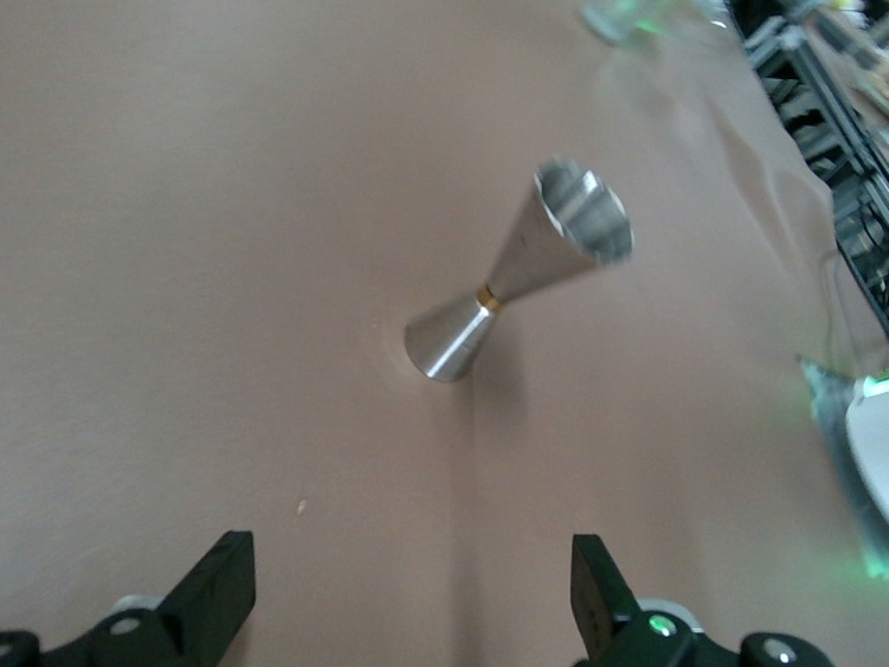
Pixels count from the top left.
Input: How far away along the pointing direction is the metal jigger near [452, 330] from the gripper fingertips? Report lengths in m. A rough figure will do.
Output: Approximately 0.10 metres.
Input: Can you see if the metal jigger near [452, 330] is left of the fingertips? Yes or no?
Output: No.
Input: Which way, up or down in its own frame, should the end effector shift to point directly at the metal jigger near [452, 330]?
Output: Up.
